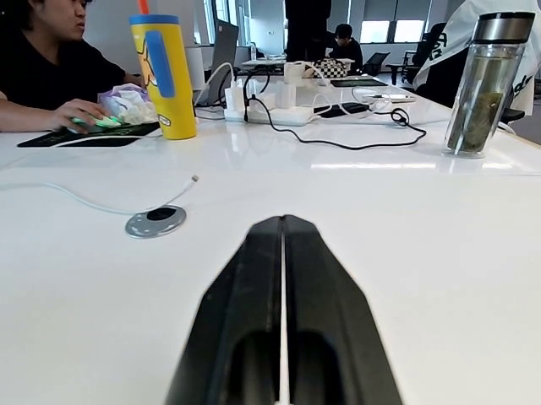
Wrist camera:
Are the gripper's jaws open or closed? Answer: They are closed, or very nearly so.
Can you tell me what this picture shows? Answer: A black gripper points out over a shiny white table in an office, with drinkware, cables and power strips on it and people seated in the background.
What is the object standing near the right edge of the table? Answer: It is a clear bottle with a dark and silver lid.
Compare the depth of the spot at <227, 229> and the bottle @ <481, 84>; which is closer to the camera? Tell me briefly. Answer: The closer one is the spot at <227, 229>.
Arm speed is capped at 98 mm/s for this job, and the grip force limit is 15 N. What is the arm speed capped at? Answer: 98 mm/s
